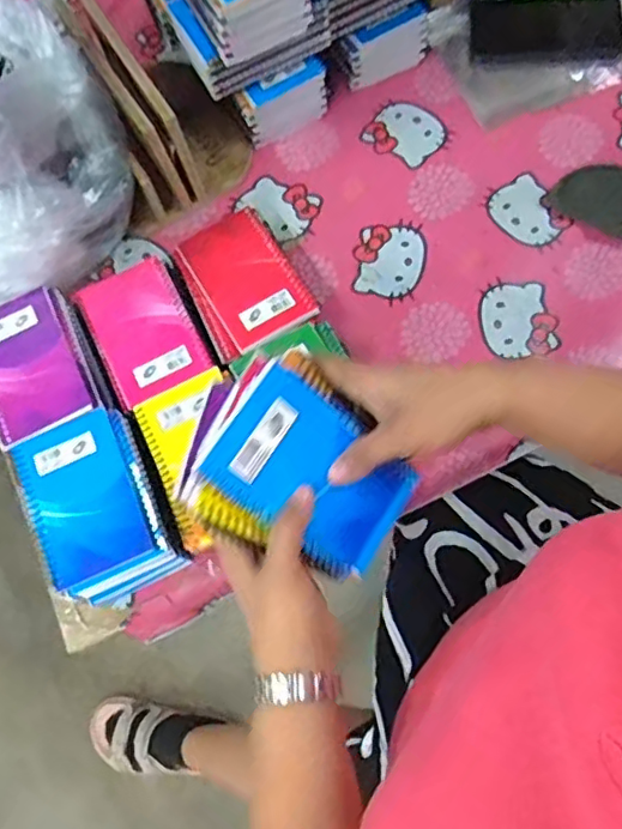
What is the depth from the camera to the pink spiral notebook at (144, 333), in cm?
60.7
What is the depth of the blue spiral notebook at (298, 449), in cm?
43.3
